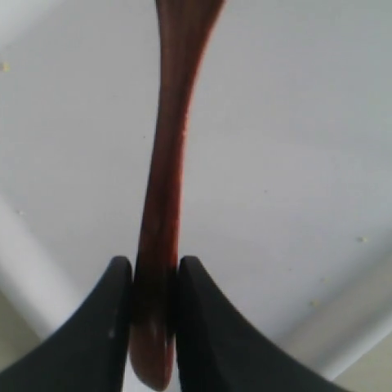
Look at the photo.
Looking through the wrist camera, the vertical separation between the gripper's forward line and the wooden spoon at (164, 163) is 3.8 centimetres up.
